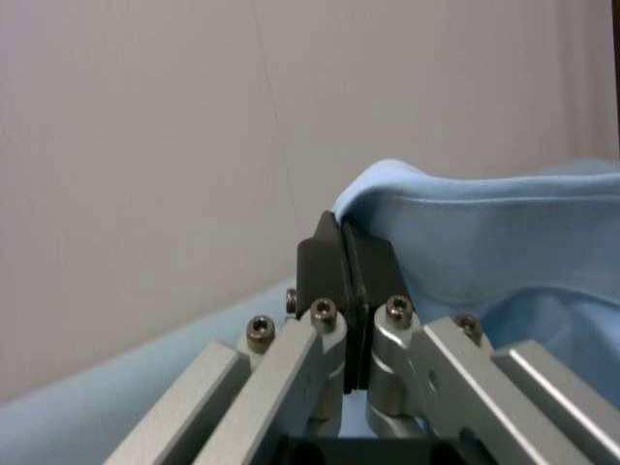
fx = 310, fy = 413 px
Query: How far is pixel column 263, row 151 from me, looking through this camera? Roughly is fine.
Result: 55 centimetres.
Query: Looking at this photo, is pixel column 477, row 267 farther from the camera than pixel column 377, row 407? (yes/no)
Result: Yes.
Query: distance between pixel column 83, row 265 and pixel column 477, row 267? Roughly is fine.
Result: 60 centimetres.
Query: Give the depth of pixel column 83, row 265 relative to the camera. Roughly is fine.
Result: 52 centimetres.
Query: Let me know the depth of pixel column 374, row 69. Roughly is fine.
Result: 58 centimetres.
Query: Tell me how far into the scene pixel column 384, row 144 sits, measured from the camera. Roughly is fine.
Result: 61 centimetres.
